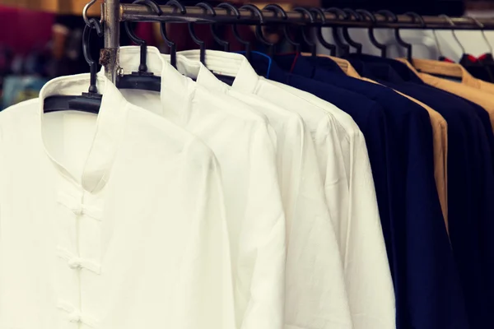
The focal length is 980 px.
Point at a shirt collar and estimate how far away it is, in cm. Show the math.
Location: (102, 131)
Opposite edges: (82, 74), (102, 187)
Apparent size = sqrt((102 - 82)^2 + (187 - 74)^2) = 115 px
Physical size ≈ 16.3 cm
Depth = focal length * physical size / apparent size = 980 * 16.3 / 115 = 138.9 cm
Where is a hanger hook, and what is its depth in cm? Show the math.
Location: (87, 53)
Opposite edges: (90, 18), (91, 93)
Apparent size = sqrt((91 - 90)^2 + (93 - 18)^2) = 75 px
Physical size ≈ 11.0 cm
Depth = focal length * physical size / apparent size = 980 * 11.0 / 75 = 143.7 cm
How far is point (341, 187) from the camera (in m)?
1.400
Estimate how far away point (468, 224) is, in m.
1.578
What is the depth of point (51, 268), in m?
1.524
